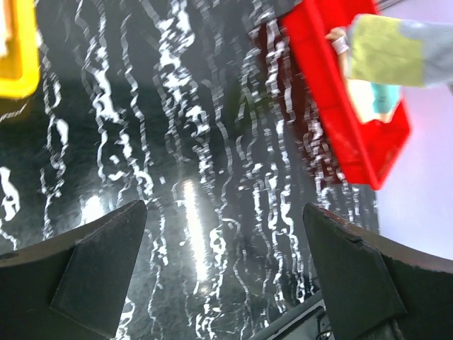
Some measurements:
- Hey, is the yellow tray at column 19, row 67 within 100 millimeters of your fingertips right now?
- no
